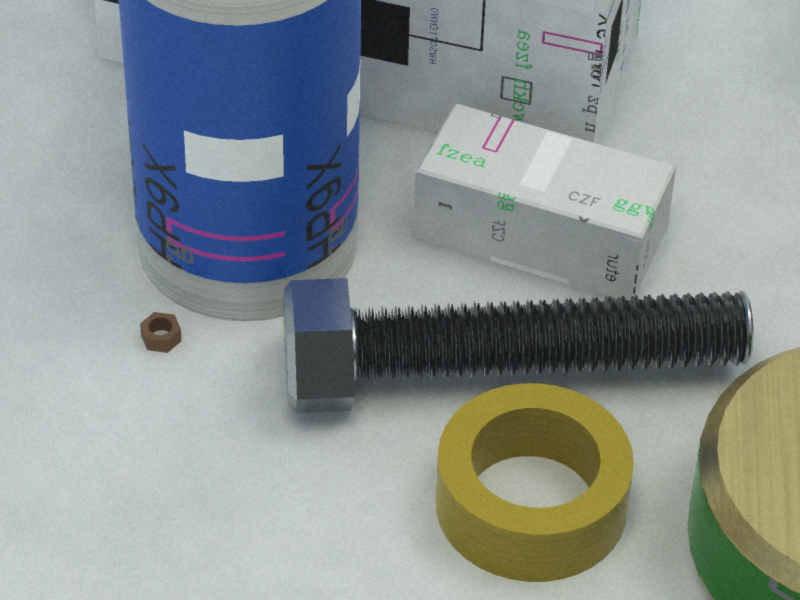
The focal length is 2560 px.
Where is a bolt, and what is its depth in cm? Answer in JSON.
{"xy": [497, 338], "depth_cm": 65.7}
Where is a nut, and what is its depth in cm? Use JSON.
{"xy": [157, 325], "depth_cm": 68.3}
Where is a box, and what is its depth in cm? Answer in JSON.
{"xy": [543, 202], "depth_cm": 68.2}
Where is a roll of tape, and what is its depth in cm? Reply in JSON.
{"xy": [525, 529], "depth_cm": 61.7}
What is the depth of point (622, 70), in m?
0.75
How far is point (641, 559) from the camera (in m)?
0.64
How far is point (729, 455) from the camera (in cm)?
61.3
